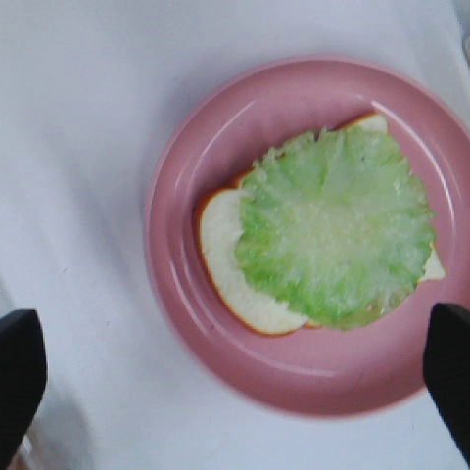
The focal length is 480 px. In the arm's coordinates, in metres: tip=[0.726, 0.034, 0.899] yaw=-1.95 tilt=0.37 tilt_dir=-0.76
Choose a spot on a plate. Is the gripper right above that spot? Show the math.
Plate: at (322, 371)
Going straight down, the gripper lands at: (189, 262)
Gap right in the image: about 0.081 m
Gap up in the image: about -0.067 m
Image right, in the arm's axes = (cos(yaw), sin(yaw)) = (cos(-1.95), sin(-1.95)) = (-0.370, -0.929)
Image up, in the arm's axes = (-sin(yaw), cos(yaw)) = (0.929, -0.370)
Move = gap right * image right + gap up * image up = 0.081 * (-0.370, -0.929) + (-0.067) * (0.929, -0.370) = (-0.092, -0.050) m
Target = tip + move = (0.726, 0.034) + (-0.092, -0.050) = (0.634, -0.016) m
Distance to move = sqrt((-0.092)^2 + (-0.050)^2) = 0.105 m
Lined up (within 0.02 m)? 0.105 >= 0.02, so no
